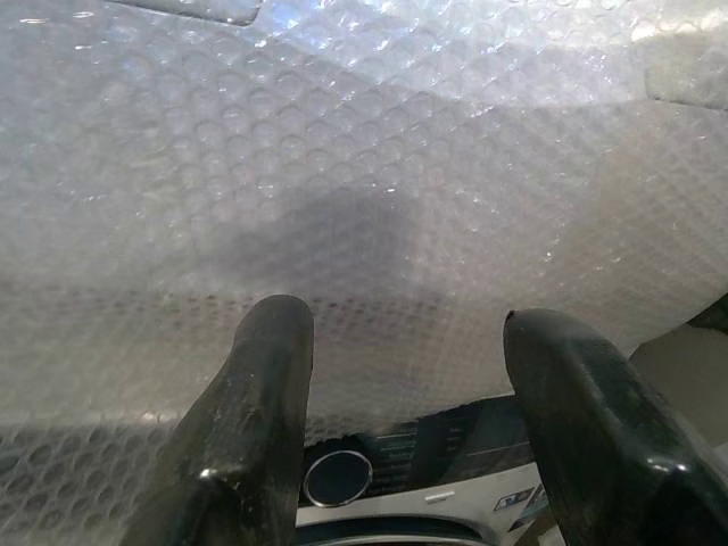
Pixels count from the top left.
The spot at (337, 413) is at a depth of 11.1 inches.
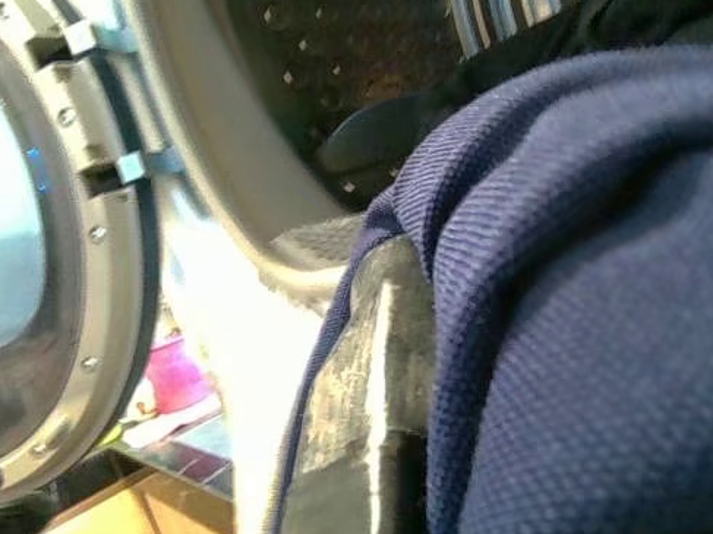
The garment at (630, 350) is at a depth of 2.2 inches.
